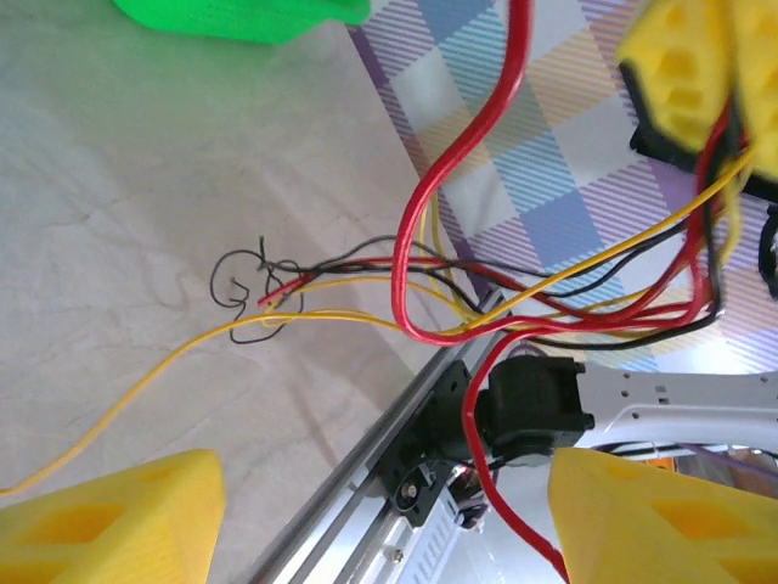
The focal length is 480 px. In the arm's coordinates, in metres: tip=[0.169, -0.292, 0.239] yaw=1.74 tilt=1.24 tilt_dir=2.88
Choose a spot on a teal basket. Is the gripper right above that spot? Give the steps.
Teal basket: pixel (260, 21)
Going straight down, the gripper lands at: (6, 549)
Gap right in the picture ≈ 0.016 m
Gap up in the picture ≈ 0.379 m
Picture right, in the arm's axes = (cos(yaw), sin(yaw)) = (cos(1.74), sin(1.74)) = (-0.168, 0.986)
Picture up, in the arm's axes = (-sin(yaw), cos(yaw)) = (-0.986, -0.168)
Move = gap right * picture right + gap up * picture up = 0.016 * (-0.168, 0.986) + 0.379 * (-0.986, -0.168) = (-0.376, -0.048) m
New position = tip + move = (0.169, -0.292) + (-0.376, -0.048) = (-0.207, -0.340) m
Distance to move = sqrt((-0.376)^2 + (-0.048)^2) = 0.379 m
Lined up (within 0.02 m)? 0.379 >= 0.02, so no
